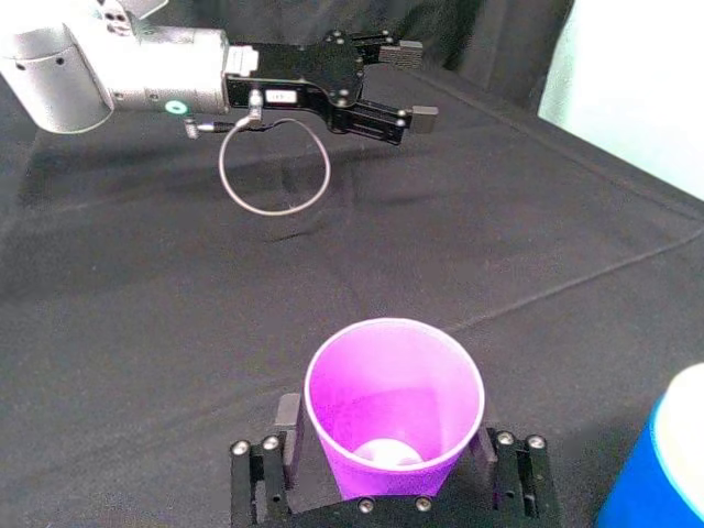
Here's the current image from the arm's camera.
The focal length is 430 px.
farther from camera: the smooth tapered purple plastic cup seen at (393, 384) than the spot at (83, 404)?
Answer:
No
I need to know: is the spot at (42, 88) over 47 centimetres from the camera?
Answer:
No
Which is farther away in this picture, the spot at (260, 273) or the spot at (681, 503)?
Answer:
The spot at (260, 273)
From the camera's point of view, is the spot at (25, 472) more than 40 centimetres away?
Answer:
No
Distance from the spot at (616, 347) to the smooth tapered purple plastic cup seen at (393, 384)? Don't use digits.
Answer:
Seventeen centimetres
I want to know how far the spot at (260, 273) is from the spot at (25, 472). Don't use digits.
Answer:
Eighteen centimetres
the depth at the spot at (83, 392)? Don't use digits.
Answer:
Twenty-five centimetres
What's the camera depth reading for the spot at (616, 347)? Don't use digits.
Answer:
Twenty-seven centimetres
